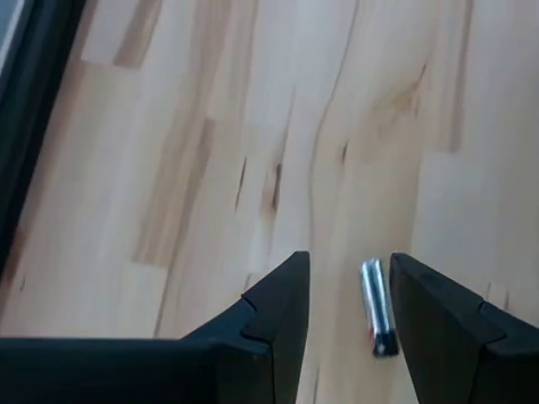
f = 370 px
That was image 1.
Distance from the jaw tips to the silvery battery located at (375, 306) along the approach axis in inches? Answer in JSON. {"answer_in": 2.7}
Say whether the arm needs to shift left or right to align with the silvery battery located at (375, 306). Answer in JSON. {"answer": "right"}
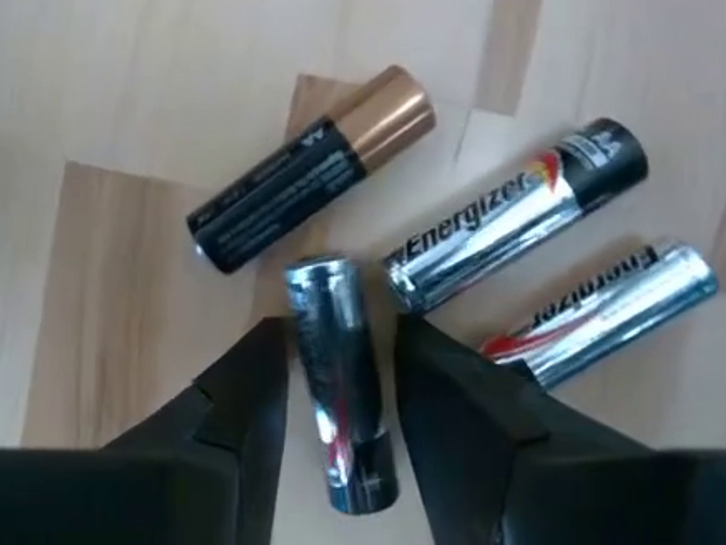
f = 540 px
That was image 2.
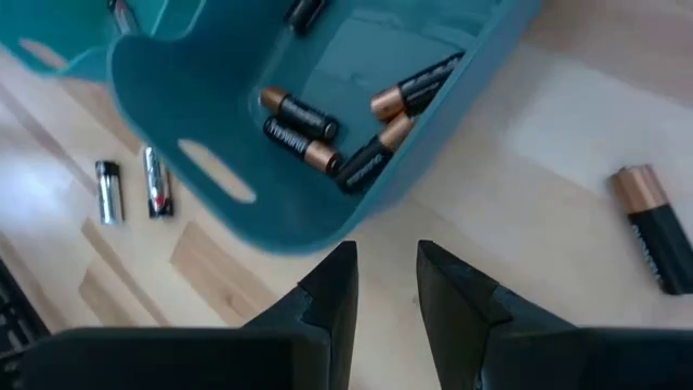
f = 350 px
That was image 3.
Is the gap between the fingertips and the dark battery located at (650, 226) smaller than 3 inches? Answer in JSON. {"answer": false}
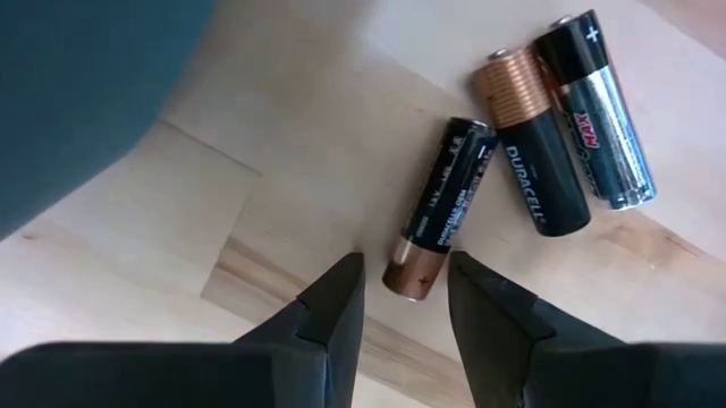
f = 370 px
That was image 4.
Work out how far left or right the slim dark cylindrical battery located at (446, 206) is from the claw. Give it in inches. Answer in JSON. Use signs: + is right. {"right_in": 0.4}
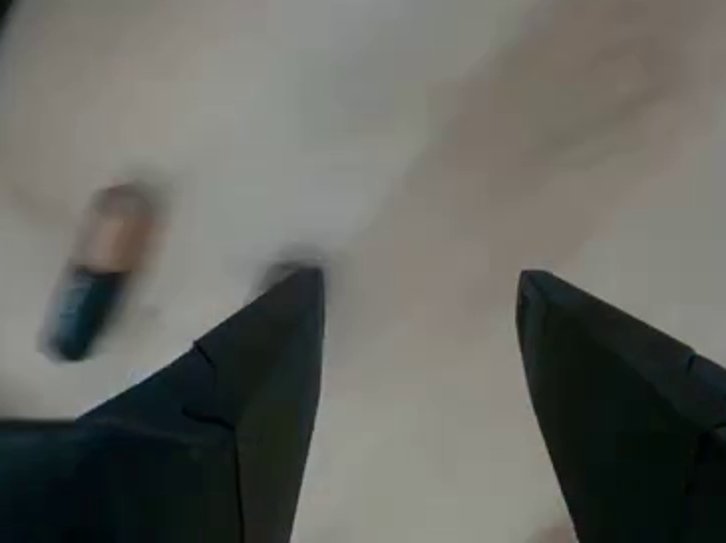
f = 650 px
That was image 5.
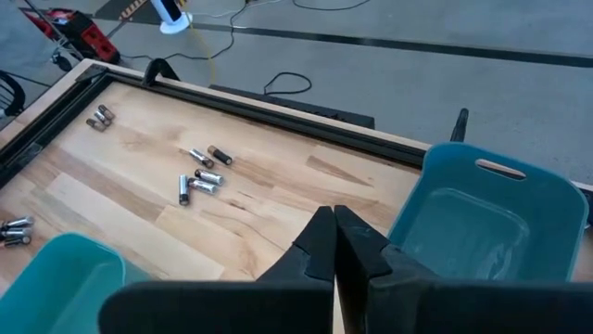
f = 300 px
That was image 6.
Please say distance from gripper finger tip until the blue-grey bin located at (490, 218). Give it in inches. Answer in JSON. {"answer_in": 12.8}
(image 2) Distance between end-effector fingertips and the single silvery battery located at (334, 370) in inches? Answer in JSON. {"answer_in": 0.8}
